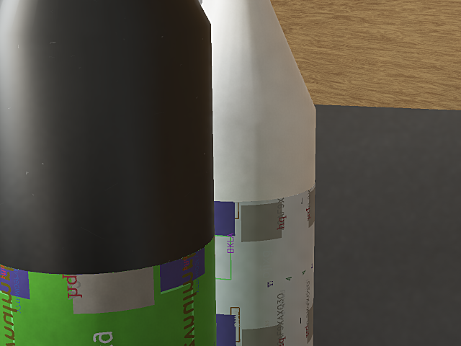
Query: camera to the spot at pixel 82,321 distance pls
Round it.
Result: 0.28 meters
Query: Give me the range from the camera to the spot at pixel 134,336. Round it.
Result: 0.28 meters
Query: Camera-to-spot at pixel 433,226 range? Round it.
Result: 0.83 meters
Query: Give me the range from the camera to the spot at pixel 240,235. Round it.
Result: 0.38 meters
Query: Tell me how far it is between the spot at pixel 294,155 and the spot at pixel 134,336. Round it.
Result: 0.13 meters
